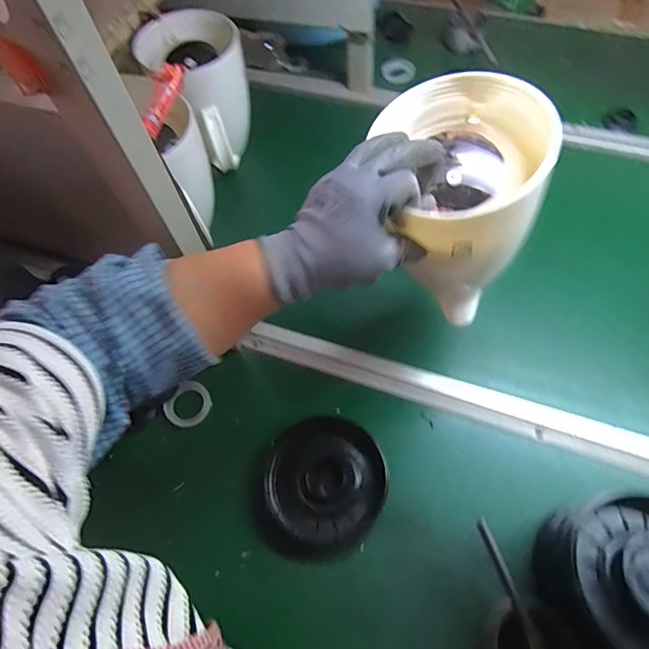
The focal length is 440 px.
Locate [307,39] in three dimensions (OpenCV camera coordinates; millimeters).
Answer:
(-33, -548, 854)

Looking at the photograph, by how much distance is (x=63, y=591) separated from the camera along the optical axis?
205mm

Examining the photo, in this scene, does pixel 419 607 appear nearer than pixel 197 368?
No

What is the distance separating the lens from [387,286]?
0.618 m

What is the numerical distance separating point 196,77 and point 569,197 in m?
0.532

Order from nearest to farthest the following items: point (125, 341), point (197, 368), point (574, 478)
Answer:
point (125, 341), point (197, 368), point (574, 478)

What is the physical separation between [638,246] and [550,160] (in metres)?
0.364

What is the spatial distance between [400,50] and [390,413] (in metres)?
0.780

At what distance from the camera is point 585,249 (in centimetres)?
60.9

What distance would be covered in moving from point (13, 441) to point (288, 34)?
34.10 inches

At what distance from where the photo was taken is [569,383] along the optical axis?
23.35 inches

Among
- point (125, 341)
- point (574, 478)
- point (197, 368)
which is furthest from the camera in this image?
point (574, 478)

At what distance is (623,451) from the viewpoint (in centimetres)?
50.6

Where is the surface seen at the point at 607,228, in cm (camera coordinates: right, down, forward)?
(39.2, -13.2, 59.7)

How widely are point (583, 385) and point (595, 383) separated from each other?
0.048 ft

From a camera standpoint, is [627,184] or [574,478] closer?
[574,478]

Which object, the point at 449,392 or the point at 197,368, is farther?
the point at 449,392

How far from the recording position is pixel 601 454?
0.503 metres

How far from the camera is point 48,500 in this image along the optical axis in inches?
9.17

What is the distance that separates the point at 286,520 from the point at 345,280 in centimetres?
29.8

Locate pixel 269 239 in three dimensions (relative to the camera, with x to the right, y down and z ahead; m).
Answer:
(-0.043, -0.067, 0.348)

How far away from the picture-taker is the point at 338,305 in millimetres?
625

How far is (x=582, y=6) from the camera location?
1.142 metres
